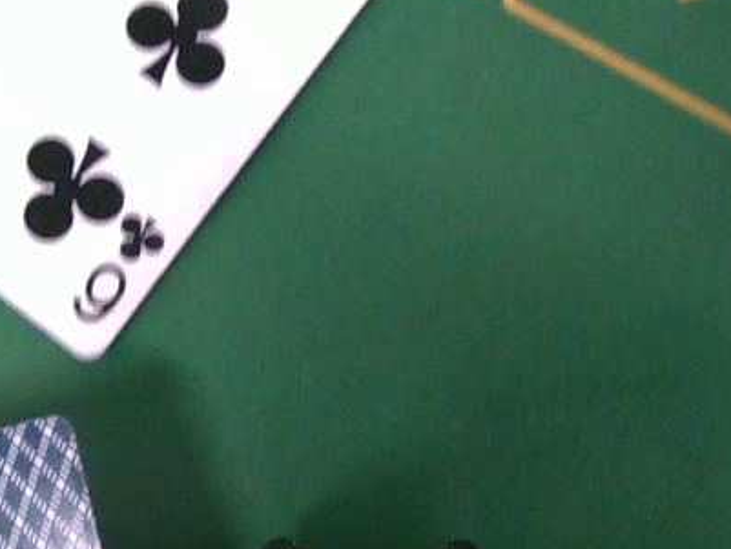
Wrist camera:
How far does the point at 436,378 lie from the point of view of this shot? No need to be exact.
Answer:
It's roughly 10 centimetres from the lens.
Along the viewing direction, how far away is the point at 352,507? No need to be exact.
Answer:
10 centimetres, roughly.
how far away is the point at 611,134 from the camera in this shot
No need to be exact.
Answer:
Its depth is about 10 centimetres.
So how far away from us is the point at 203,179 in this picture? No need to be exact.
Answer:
Somewhere near 10 centimetres.
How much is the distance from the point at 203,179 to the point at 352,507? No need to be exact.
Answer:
Straight line: 5 centimetres.
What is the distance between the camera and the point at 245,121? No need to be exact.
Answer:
Its depth is about 10 centimetres.
